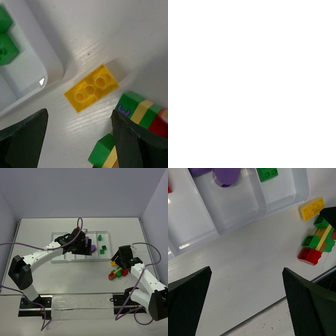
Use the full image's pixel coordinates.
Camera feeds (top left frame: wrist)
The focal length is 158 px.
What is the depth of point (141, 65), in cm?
17.7
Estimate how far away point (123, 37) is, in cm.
17.4
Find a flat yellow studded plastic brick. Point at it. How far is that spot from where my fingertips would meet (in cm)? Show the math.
Where the fingertips would meet: at (79, 113), depth ~ 14.9 cm
Flat yellow studded plastic brick: at (91, 88), depth ~ 18.2 cm
Forward = object depth - fingertip depth = 18.2 - 14.9 = 3.3 cm
Right of the fingertips ~ 1.3 cm
Down from the fingertips ~ -2.4 cm
Distance = sqrt(forward**2 + right**2 + down**2) = sqrt(3.3**2 + 1.3**2 + (-2.4)**2) = 4.3 cm
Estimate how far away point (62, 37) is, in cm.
19.8
